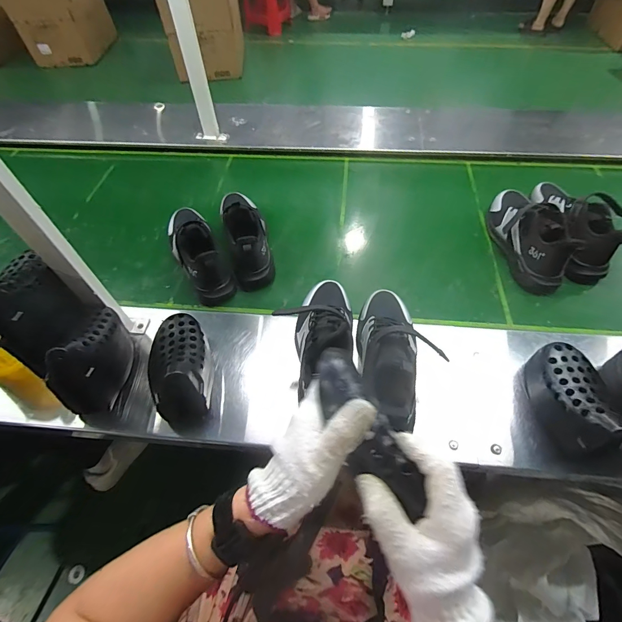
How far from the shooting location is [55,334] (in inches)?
21.03

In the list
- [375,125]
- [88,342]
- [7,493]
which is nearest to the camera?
[88,342]

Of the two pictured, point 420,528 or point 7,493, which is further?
point 7,493

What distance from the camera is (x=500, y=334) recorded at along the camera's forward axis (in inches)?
23.49

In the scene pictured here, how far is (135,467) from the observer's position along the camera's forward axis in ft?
3.832

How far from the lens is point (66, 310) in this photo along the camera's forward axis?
21.05 inches

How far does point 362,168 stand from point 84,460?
1.352 m

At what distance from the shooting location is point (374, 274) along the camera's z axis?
2.375 feet

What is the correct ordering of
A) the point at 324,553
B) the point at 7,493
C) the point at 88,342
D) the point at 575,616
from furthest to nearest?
the point at 7,493
the point at 575,616
the point at 324,553
the point at 88,342

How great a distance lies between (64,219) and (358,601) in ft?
3.178

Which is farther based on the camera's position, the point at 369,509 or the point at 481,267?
the point at 481,267

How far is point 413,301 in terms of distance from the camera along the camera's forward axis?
2.255ft

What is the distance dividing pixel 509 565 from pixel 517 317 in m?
0.458

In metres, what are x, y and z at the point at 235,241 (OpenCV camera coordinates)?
(-0.142, -0.132, 0.649)

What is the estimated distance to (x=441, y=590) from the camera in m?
0.254

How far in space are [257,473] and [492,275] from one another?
0.625m

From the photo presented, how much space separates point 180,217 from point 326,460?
2.150ft

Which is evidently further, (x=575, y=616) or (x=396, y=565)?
(x=575, y=616)

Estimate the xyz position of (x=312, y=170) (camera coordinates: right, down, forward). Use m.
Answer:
(0.004, -0.382, 0.936)

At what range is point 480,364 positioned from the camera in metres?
0.582

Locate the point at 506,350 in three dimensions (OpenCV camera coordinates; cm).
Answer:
(33.0, 6.6, 58.2)

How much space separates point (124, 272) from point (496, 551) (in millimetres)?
935

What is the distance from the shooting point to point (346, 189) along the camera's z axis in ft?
2.887
